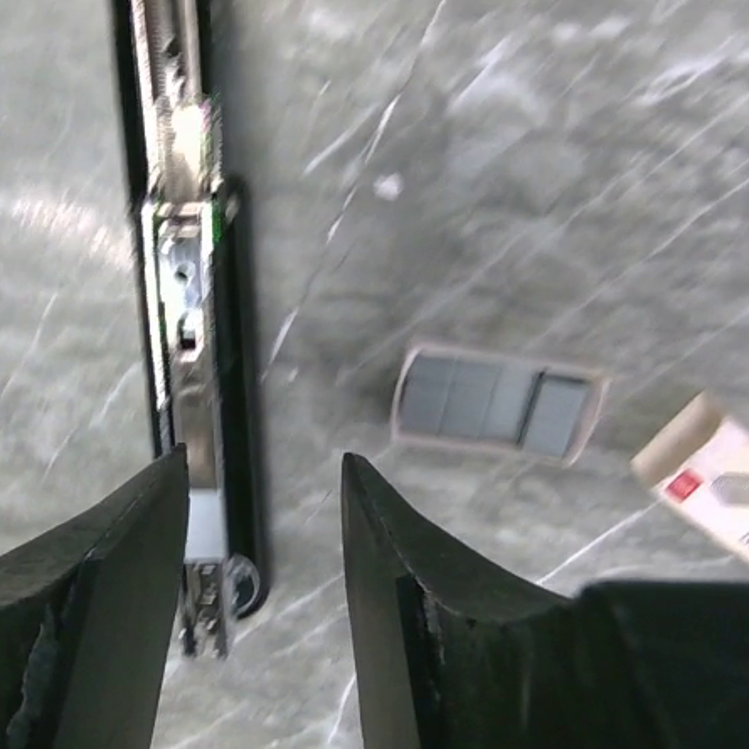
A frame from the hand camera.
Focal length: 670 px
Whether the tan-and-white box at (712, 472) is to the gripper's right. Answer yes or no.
Yes.
